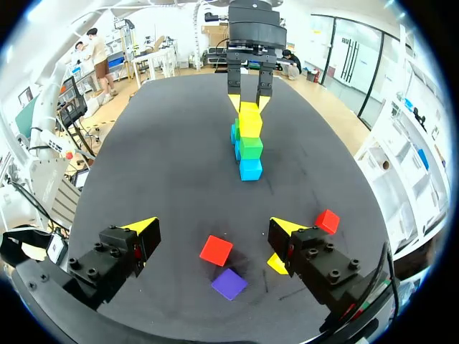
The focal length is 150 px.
Under the convention that brightness falls off with distance from the lens in a depth image, which object shows up more brightly, the blue cube at <251, 168> or the red cube at <216, 251>?
The red cube
Applying a synthetic depth-of-field filter focused right near the lens, which would lose less detail, the purple cube at <228, 283> or the blue cube at <251, 168>?
The purple cube
